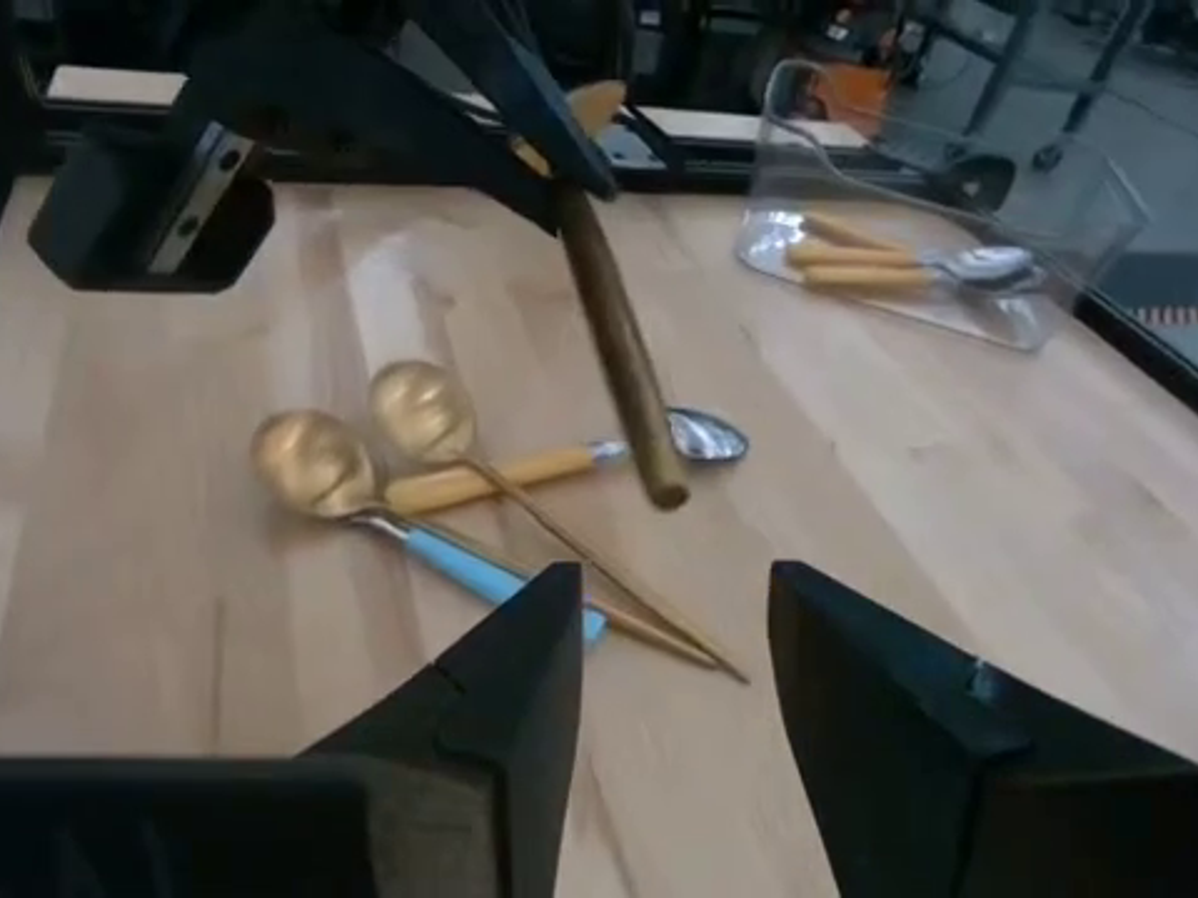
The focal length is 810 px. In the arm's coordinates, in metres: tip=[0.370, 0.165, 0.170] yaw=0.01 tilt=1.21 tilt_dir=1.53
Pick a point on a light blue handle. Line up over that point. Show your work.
Light blue handle: at (472, 572)
Spot straight below the gripper: below the image
Error right in the image ≈ -0.039 m
Error up in the image ≈ 0.137 m
Image right, in the arm's axes = (cos(yaw), sin(yaw)) = (cos(0.01), sin(0.01)) = (1.000, 0.010)
Image up, in the arm's axes = (-sin(yaw), cos(yaw)) = (-0.010, 1.000)
Move = error right × image right + error up × image up = -0.039 × (1.000, 0.010) + 0.137 × (-0.010, 1.000) = (-0.040, 0.137) m
Goal = tip + move = (0.370, 0.165) + (-0.040, 0.137) = (0.330, 0.302) m
Length of the move = √((-0.040)² + 0.137²) = 0.143 m
Lined up to begin with (within 0.02 m)? 0.143 ≥ 0.02, so no
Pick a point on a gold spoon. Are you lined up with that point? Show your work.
Gold spoon: at (423, 410)
Spot straight below the gripper: below the image
Error right in the image ≈ -0.070 m
Error up in the image ≈ 0.209 m
Image right, in the arm's axes = (cos(yaw), sin(yaw)) = (cos(0.01), sin(0.01)) = (1.000, 0.010)
Image up, in the arm's axes = (-sin(yaw), cos(yaw)) = (-0.010, 1.000)
Move = error right × image right + error up × image up = -0.070 × (1.000, 0.010) + 0.209 × (-0.010, 1.000) = (-0.072, 0.208) m
Goal = tip + move = (0.370, 0.165) + (-0.072, 0.208) = (0.298, 0.373) m
Length of the move = √((-0.072)² + 0.208²) = 0.220 m
Lined up (within 0.02 m)? 0.220 ≥ 0.02, so no
